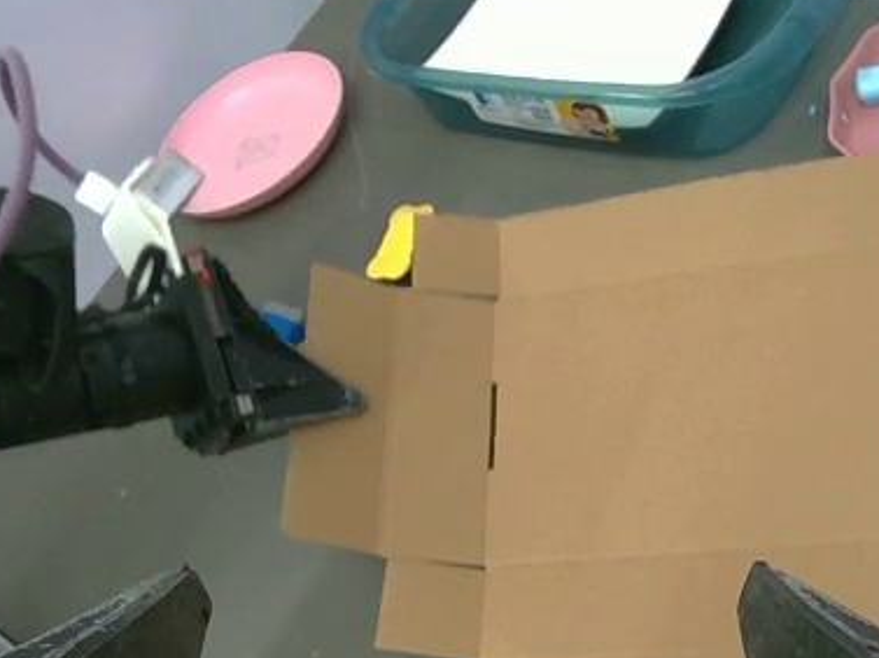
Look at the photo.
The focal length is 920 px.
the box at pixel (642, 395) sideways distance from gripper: 9.6 cm right
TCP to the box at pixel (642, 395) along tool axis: 31.3 cm
